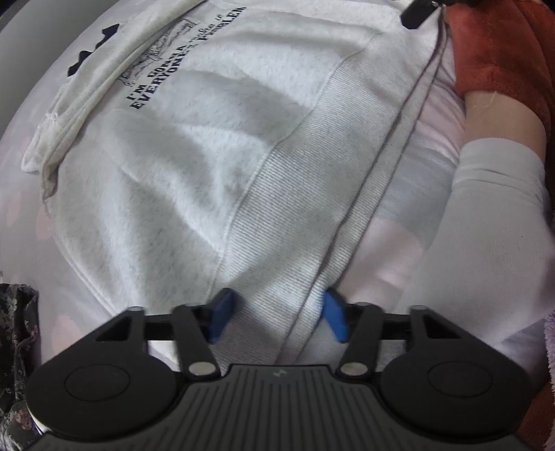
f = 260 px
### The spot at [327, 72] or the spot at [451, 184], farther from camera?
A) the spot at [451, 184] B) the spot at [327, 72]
B

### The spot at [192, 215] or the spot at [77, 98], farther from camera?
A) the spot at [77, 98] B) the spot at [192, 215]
A

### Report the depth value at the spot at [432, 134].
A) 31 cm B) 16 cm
B

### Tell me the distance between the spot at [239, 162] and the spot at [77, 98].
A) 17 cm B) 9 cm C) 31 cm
C

